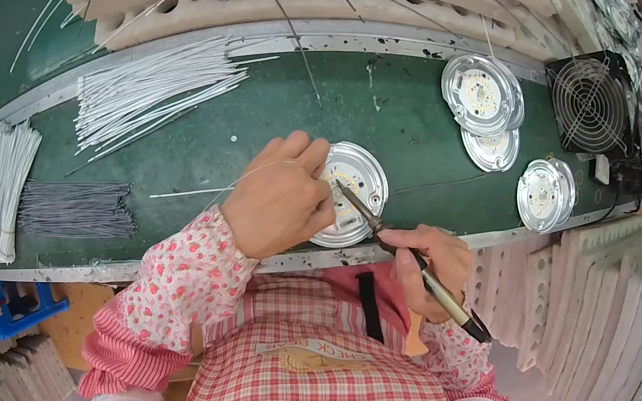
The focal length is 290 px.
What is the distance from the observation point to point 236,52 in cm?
26.6

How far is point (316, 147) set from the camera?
253 millimetres

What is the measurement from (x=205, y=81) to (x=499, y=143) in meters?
0.36

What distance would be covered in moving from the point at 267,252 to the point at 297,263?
0.240 feet

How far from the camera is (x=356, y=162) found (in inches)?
11.58

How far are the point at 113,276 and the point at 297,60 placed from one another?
32.2 centimetres

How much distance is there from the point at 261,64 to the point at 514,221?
0.38 m

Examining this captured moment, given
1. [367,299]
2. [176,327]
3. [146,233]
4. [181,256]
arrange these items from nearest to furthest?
[181,256]
[176,327]
[146,233]
[367,299]

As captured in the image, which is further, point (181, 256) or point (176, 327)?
point (176, 327)

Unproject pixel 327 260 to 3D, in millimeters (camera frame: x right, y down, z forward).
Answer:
(7, 63, 299)

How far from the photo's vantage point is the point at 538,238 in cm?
60.7

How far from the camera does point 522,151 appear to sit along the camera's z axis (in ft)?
1.08

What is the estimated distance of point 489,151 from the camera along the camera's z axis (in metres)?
0.32

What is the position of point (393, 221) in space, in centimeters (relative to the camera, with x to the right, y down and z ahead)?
(7.9, 2.3, 30.7)

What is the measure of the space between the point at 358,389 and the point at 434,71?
0.35 meters

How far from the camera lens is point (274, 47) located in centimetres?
27.3

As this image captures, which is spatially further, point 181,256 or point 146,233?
point 146,233

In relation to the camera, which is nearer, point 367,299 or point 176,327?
point 176,327

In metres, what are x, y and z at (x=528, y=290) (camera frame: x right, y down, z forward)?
(0.518, 0.213, 0.550)

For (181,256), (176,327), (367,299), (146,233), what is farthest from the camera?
(367,299)

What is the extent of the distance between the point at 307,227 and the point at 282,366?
12.7cm

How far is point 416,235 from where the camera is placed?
22.3 cm

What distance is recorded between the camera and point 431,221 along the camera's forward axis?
0.31 m
